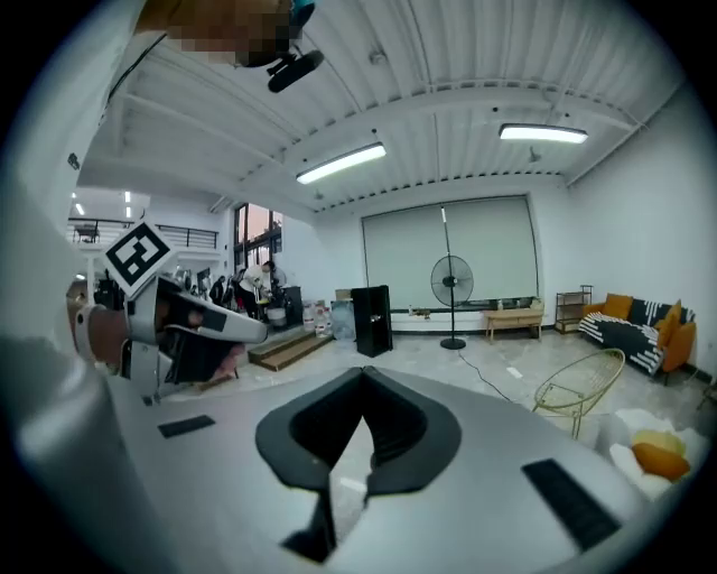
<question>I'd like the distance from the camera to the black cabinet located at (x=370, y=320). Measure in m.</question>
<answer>2.386 m</answer>
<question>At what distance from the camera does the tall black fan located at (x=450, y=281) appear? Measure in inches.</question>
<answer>96.9 in</answer>
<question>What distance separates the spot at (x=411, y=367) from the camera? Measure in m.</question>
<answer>2.031 m</answer>
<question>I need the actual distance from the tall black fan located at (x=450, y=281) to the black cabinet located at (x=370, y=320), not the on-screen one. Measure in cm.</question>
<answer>137.8 cm</answer>
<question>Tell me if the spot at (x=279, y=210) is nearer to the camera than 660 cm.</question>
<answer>yes</answer>
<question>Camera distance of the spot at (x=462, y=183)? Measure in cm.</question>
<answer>269.7 cm</answer>
